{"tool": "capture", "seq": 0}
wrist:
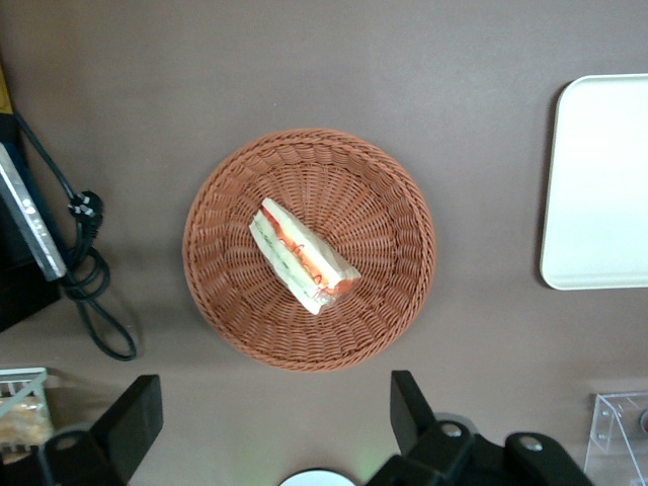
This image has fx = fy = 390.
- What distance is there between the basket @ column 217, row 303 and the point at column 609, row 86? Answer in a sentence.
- distance from the basket @ column 217, row 303 to the point at column 609, row 86 is roughly 535 mm
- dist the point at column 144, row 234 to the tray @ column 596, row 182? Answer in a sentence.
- Measured point to point, the point at column 144, row 234 and the tray @ column 596, row 182 are 575 mm apart.
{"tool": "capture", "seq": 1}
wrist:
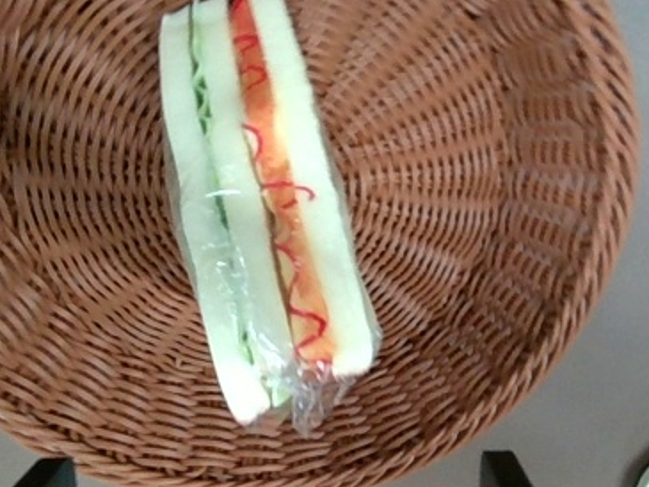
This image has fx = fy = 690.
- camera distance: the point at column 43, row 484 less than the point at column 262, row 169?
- Yes.
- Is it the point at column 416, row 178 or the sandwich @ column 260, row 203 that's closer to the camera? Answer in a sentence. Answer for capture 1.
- Between the point at column 416, row 178 and the sandwich @ column 260, row 203, the lens is nearest to the sandwich @ column 260, row 203.
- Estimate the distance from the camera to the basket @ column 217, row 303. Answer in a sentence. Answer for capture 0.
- The depth of the basket @ column 217, row 303 is 480 mm.
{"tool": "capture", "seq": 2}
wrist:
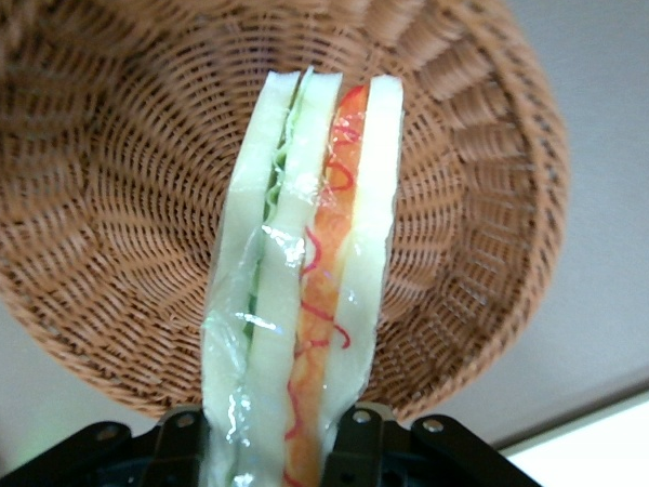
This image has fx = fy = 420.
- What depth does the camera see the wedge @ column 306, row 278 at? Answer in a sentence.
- The wedge @ column 306, row 278 sits 127 mm from the camera.
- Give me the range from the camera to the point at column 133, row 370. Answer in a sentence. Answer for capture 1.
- The depth of the point at column 133, row 370 is 330 mm.
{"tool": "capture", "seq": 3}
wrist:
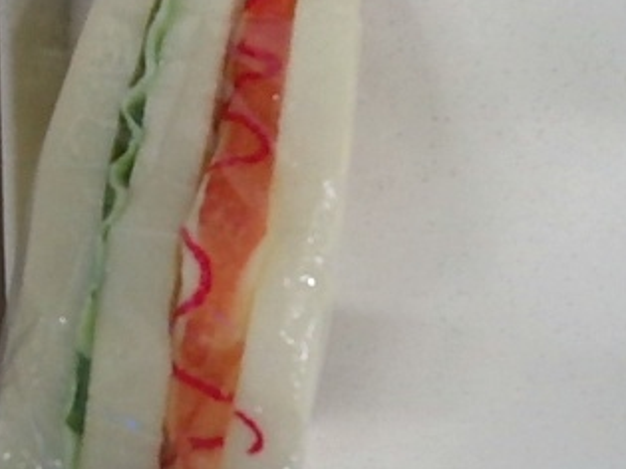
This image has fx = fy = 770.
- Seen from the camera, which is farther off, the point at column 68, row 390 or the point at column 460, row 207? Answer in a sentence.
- Measured from the camera, the farther of the point at column 68, row 390 and the point at column 460, row 207 is the point at column 460, row 207.
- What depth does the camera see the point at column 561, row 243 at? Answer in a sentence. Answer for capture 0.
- Seen from the camera, the point at column 561, row 243 lies at a depth of 507 mm.
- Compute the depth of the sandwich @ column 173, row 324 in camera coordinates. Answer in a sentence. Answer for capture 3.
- The sandwich @ column 173, row 324 lies at roughly 127 mm from the camera.
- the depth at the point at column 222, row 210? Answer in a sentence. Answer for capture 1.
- The point at column 222, row 210 is at a depth of 226 mm.
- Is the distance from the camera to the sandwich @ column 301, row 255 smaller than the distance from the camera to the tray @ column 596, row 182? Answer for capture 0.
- Yes.
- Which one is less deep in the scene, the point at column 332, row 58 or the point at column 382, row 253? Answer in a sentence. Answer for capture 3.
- Between the point at column 332, row 58 and the point at column 382, row 253, the one more in the foreground is the point at column 332, row 58.
